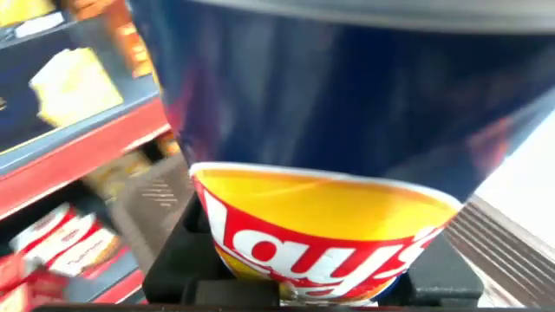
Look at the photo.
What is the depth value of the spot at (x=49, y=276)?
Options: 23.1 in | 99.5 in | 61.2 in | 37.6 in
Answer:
23.1 in
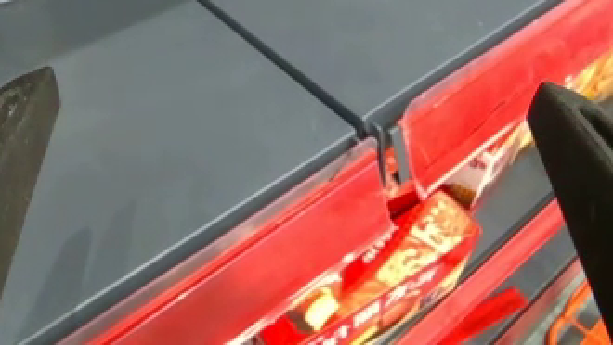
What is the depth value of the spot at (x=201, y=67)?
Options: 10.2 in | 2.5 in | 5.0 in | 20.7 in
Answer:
10.2 in
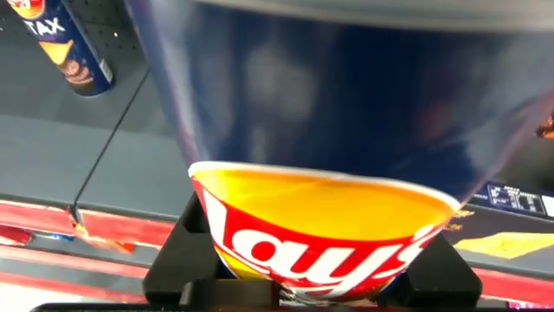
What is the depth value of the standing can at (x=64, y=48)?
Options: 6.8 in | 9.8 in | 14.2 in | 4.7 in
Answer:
14.2 in
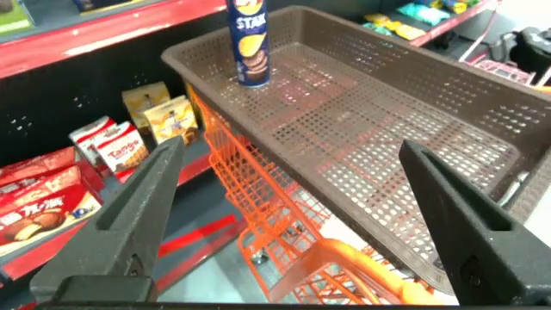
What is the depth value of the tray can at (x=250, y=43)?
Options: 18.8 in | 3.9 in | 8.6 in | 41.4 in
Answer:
18.8 in
